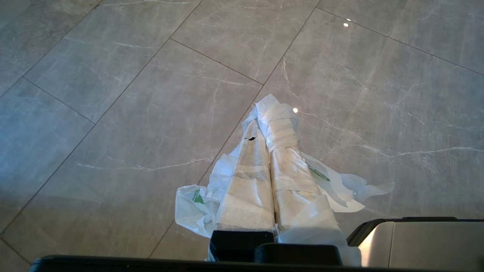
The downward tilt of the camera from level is 69°.
